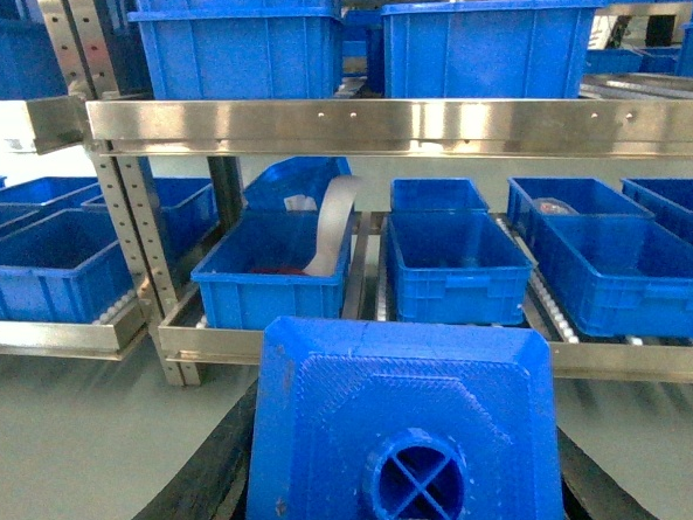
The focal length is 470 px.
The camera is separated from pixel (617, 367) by 109.7 centimetres.
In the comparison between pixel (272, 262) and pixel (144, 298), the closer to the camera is pixel (144, 298).
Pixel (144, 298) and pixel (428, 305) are 77.3 centimetres apart.
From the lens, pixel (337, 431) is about 6.5 centimetres away.
